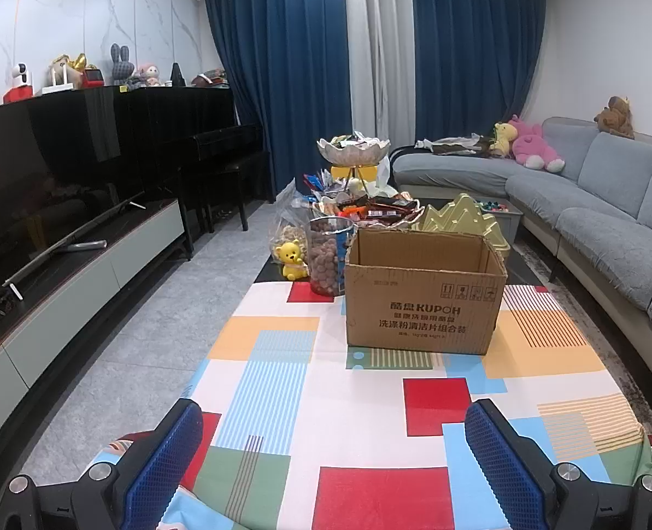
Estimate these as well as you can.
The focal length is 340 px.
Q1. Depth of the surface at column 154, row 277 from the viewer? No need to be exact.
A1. 1.7 metres.

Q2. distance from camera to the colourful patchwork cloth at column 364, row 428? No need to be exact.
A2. 0.4 metres.

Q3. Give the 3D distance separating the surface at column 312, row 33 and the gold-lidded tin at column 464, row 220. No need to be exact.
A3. 2.6 metres.

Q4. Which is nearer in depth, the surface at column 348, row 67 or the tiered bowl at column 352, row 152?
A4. The tiered bowl at column 352, row 152.

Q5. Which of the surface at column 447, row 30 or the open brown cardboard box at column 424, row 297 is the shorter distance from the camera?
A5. The open brown cardboard box at column 424, row 297.

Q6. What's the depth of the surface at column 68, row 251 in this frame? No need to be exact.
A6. 1.2 metres.

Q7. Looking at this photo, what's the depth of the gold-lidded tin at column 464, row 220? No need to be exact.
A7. 0.6 metres.

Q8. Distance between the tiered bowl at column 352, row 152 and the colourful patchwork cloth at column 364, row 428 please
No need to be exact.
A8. 0.6 metres.

